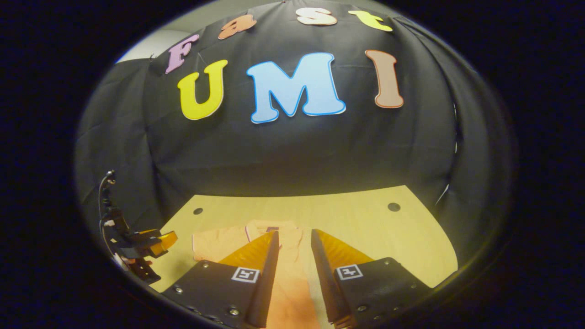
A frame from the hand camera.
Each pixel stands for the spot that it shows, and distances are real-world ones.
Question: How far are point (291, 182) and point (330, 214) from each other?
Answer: Around 24.3 cm.

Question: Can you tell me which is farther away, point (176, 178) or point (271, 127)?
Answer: Point (176, 178).

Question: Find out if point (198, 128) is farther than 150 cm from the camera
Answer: Nope.

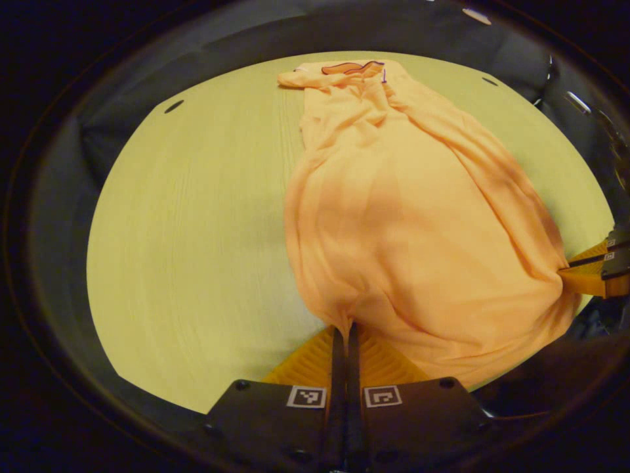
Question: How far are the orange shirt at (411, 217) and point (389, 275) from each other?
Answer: Around 5.6 cm.

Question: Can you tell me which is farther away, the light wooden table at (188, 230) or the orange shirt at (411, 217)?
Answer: The light wooden table.

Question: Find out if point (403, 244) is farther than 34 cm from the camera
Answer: Nope.

